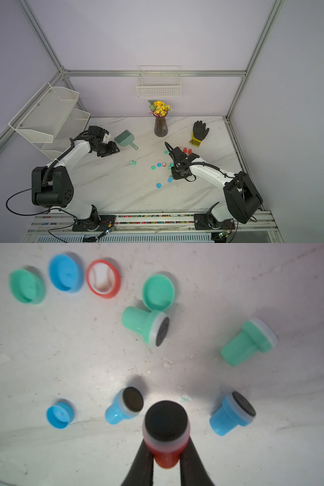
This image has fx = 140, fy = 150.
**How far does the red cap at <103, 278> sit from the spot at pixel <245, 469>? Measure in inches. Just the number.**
9

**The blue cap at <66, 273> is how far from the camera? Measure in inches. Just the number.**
5

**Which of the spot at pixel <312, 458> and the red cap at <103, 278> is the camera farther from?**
spot at pixel <312, 458>

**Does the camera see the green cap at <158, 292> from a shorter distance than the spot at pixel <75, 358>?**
yep

